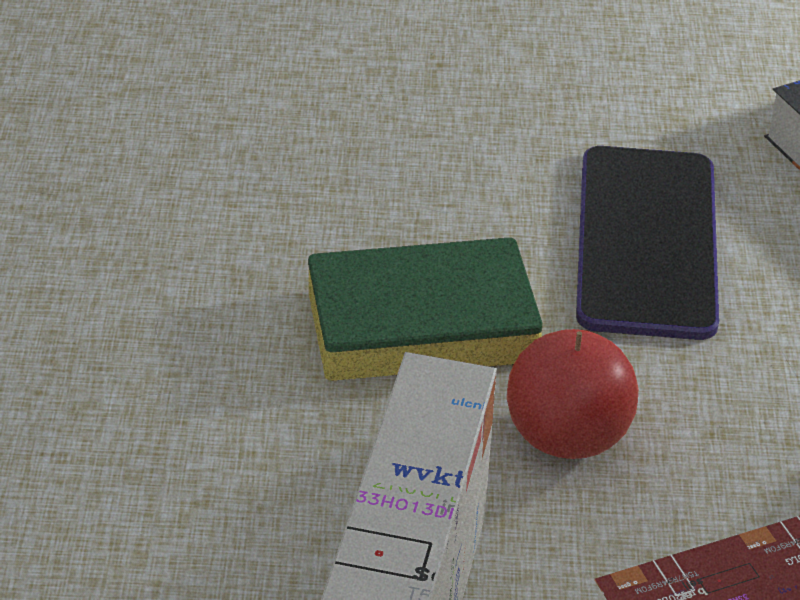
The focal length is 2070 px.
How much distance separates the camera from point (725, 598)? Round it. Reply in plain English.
88 centimetres from the camera.

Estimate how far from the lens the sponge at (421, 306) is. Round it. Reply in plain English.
About 102 centimetres from the camera.

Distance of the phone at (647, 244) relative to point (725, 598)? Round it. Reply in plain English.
26 centimetres

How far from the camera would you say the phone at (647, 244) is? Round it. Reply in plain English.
It's roughly 109 centimetres from the lens.

